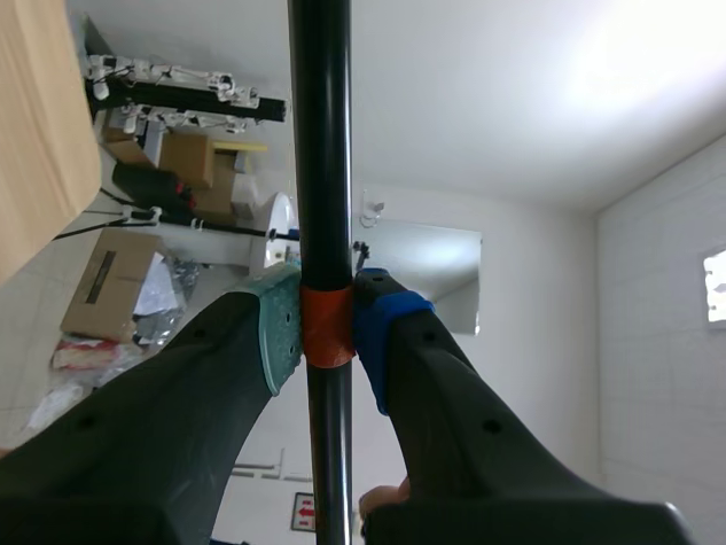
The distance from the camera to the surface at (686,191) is 2.01 metres.
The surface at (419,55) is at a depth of 1.64 metres.
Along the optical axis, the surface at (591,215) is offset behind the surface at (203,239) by 0.56 metres.
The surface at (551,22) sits 1.40 metres from the camera.
